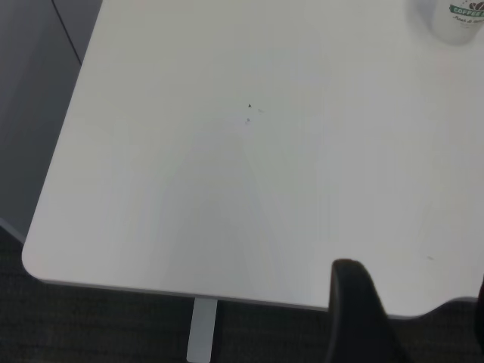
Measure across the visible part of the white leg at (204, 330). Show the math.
True span ~ 6.2 cm
Opposite edges: (190, 329), (213, 332)
Apparent span = sqrt((213 - 190)**2 + (332 - 329)**2) = 23 px
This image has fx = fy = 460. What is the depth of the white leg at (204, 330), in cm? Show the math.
Distance = focal length * true span / apparent span = 460 * 6.2 / 23 = 124.0 cm
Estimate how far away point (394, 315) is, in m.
0.46
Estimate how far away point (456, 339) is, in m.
1.20
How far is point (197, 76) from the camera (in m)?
0.59
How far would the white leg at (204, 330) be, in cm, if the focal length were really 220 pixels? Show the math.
Distance = focal length * true span / apparent span = 220 * 6.2 / 23 = 59.3 cm
